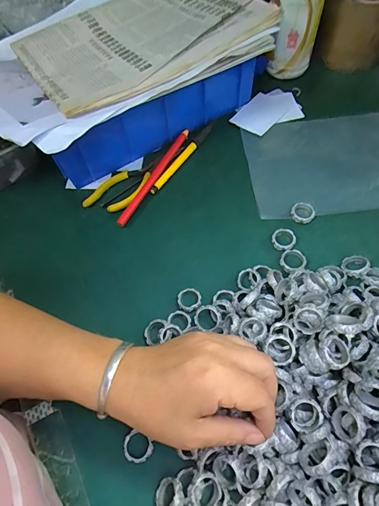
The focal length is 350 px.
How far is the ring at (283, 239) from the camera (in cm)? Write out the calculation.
Opposite edges: (270, 239), (296, 239)
Actual size across the line of sight ~ 2.7 cm
Apparent size = 296 - 270 = 26 px
Distance from the camera = focal length * actual size / apparent size = 350 * 2.7 / 26 = 36.3 cm
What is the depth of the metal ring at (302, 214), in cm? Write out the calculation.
Opposite edges: (290, 213), (315, 213)
Actual size across the line of sight ~ 2.8 cm
Apparent size = 315 - 290 = 25 px
Distance from the camera = focal length * actual size / apparent size = 350 * 2.8 / 25 = 39.2 cm
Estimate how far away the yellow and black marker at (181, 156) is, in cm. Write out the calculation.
Opposite edges: (212, 124), (150, 193)
Actual size across the line of sight ~ 11.6 cm
Apparent size = sqrt((212 - 150)**2 + (193 - 124)**2) = 93 px
Distance from the camera = focal length * actual size / apparent size = 350 * 11.6 / 93 = 43.7 cm
